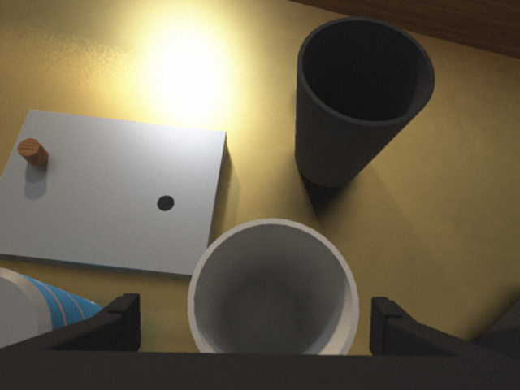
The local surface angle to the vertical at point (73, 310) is 0 degrees.
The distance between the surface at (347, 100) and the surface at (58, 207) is 23.8cm.
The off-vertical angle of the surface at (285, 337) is 90 degrees.
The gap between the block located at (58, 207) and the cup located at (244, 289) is 1.9cm.
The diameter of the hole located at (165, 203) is 1.3cm.
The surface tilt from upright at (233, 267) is 7 degrees.
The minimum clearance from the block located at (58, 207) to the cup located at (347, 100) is 5.6cm.
